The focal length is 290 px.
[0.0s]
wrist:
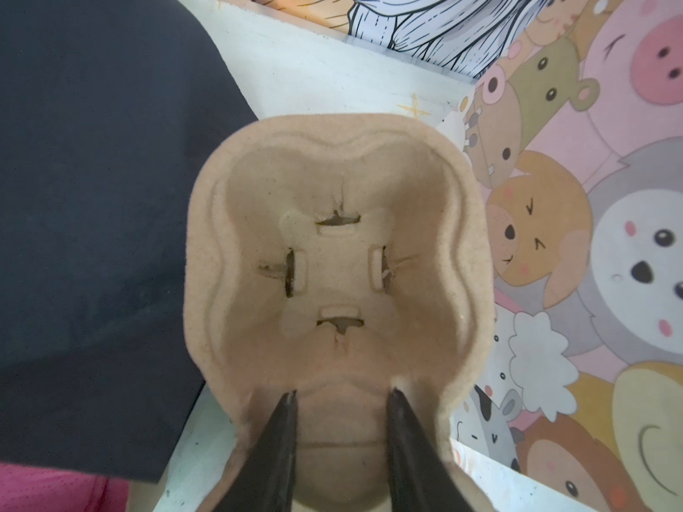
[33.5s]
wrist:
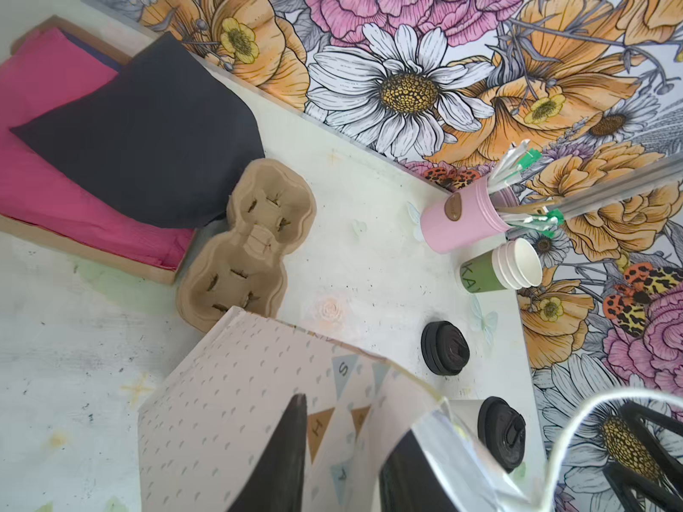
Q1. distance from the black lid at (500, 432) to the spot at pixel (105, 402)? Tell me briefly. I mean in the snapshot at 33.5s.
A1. About 0.472 metres apart.

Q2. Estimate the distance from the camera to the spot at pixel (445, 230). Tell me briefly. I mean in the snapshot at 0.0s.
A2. It's 0.101 metres away.

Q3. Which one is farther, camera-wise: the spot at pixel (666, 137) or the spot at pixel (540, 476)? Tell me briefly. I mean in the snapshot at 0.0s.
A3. That's the spot at pixel (540, 476).

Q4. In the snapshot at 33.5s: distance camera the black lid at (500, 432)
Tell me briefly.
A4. Its depth is about 0.402 metres.

